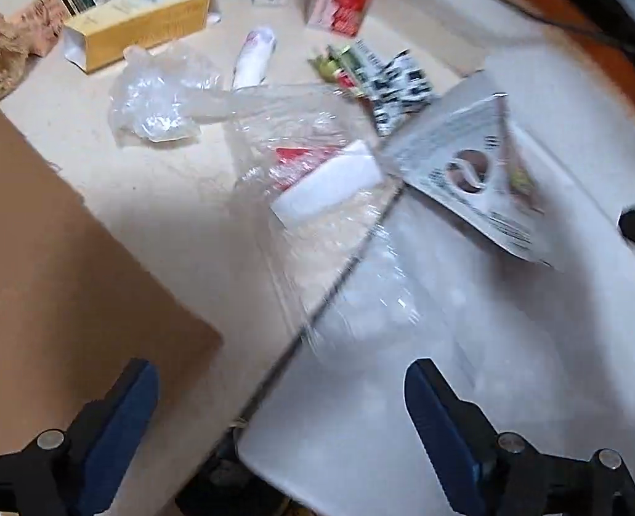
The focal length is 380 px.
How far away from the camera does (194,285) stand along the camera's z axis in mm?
198

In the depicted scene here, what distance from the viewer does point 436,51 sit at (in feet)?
1.124

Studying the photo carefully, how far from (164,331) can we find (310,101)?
197 millimetres

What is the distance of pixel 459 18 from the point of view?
30.1 centimetres

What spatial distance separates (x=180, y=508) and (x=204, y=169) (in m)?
0.681

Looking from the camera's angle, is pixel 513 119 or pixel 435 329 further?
pixel 513 119

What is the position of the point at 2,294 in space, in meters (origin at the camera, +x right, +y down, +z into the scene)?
(-0.173, 0.019, 0.156)

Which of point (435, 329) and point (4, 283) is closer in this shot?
point (4, 283)

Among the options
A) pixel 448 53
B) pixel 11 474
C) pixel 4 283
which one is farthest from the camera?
pixel 448 53

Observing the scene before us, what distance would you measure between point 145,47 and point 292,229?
19.4cm

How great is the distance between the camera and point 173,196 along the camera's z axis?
0.702ft

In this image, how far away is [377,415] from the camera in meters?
0.202

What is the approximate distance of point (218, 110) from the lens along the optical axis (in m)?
0.248

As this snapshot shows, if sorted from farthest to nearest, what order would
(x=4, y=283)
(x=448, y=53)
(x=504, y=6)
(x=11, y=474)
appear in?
(x=448, y=53)
(x=504, y=6)
(x=4, y=283)
(x=11, y=474)

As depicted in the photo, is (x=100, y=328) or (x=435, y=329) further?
(x=435, y=329)

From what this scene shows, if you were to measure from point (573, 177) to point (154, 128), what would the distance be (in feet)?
1.335

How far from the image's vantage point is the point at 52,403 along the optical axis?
0.146 metres

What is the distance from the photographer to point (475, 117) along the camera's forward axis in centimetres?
23.5

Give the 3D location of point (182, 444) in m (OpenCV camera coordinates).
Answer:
(-0.066, 0.093, 0.165)

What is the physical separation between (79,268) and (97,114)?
0.119 m

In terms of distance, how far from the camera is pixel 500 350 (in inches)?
9.49

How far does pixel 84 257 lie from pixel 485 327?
256 mm

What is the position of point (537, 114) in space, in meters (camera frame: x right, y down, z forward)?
(0.230, -0.147, 0.326)
